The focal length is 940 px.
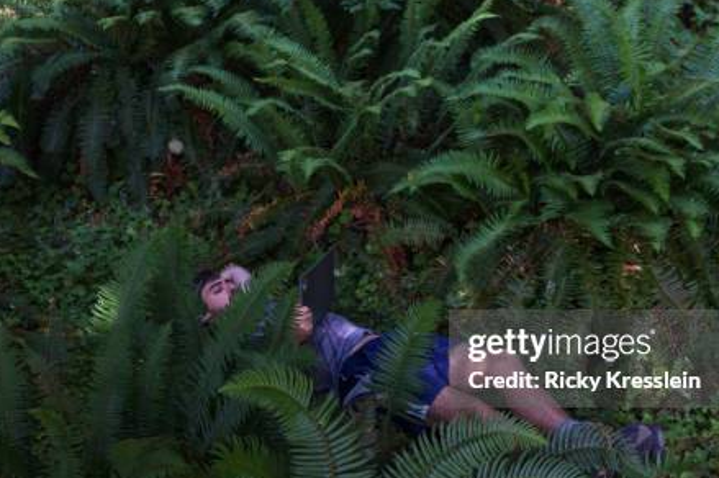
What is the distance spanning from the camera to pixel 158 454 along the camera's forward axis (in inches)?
118

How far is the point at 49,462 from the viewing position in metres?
3.34

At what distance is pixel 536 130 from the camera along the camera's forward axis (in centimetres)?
436

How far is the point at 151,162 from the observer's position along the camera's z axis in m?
5.40

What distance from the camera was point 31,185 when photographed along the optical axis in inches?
216

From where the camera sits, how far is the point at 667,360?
4063 millimetres

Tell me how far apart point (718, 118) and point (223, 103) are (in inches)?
94.4

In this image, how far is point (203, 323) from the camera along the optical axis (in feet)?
13.3

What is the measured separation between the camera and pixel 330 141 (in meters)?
5.00

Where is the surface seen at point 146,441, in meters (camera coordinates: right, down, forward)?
(-0.71, 0.67, 3.10)

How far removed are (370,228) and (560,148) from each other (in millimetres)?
991

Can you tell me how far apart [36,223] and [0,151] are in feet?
2.58

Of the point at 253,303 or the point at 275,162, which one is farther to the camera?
the point at 275,162

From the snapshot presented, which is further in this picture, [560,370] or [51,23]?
[51,23]

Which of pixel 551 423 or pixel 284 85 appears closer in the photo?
pixel 551 423

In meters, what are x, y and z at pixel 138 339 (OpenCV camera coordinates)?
(-0.89, 0.41, 3.77)

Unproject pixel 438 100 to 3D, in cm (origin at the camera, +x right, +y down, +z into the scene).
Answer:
(42, -74, 505)

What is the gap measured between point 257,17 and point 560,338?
2.51 meters

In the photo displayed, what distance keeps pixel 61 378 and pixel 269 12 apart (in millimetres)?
2579

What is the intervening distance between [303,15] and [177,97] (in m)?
0.86

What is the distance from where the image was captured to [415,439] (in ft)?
12.2
